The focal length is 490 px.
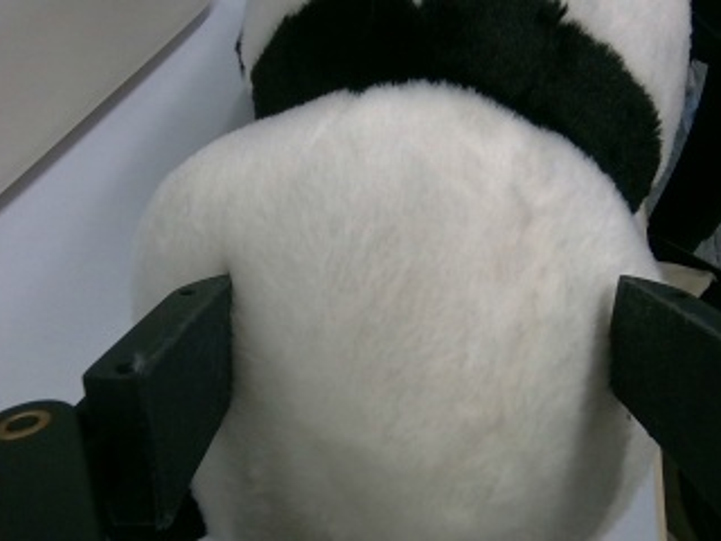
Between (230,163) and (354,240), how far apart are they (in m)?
0.032

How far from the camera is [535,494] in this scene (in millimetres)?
87

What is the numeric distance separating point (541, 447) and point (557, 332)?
0.021 metres

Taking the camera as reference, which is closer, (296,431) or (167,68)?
(296,431)

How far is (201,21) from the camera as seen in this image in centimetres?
29.1

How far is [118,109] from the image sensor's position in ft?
0.828

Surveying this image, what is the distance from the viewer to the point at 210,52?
0.278 metres

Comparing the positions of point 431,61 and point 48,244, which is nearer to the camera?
point 431,61

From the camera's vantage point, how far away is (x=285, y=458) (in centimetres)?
9.4

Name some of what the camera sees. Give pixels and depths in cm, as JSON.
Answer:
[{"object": "soft black-and-white plush panda", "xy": [411, 339], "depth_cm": 8.5}]

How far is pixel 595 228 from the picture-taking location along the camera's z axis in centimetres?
9.2

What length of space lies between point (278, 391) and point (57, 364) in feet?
0.443

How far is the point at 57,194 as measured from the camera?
0.733 ft

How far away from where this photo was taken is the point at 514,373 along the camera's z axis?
86 mm

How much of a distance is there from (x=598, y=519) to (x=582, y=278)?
49 mm

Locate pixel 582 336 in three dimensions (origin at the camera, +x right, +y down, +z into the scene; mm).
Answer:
(42, 12, 90)

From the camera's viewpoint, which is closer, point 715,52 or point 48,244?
point 48,244

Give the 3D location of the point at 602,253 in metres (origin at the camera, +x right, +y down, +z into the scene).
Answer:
(0.047, -0.003, 0.092)
